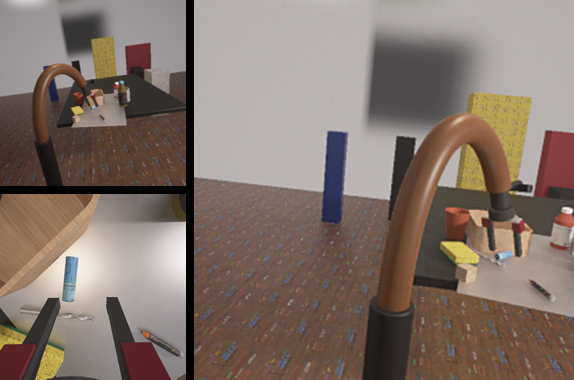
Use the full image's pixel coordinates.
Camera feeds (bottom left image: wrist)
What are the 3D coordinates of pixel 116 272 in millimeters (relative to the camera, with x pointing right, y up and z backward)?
(38, 23, -203)

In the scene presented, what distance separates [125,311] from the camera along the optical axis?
217mm

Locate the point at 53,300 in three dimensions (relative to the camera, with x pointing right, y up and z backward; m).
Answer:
(-0.051, -0.017, -0.162)

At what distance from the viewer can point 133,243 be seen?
0.200 meters

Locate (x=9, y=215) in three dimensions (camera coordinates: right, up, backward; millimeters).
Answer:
(-111, 95, -165)

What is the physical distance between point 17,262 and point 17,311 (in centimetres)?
7.4

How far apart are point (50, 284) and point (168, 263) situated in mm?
197

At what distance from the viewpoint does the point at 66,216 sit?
6.93 inches

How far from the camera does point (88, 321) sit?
21.0 cm

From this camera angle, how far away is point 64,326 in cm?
20.5

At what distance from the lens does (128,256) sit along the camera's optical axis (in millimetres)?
202

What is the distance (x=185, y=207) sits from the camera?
0.181 metres

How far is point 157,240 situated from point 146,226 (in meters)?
0.029

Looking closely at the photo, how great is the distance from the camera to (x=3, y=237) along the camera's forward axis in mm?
168

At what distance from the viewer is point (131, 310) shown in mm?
218

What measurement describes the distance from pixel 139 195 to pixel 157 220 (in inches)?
1.87
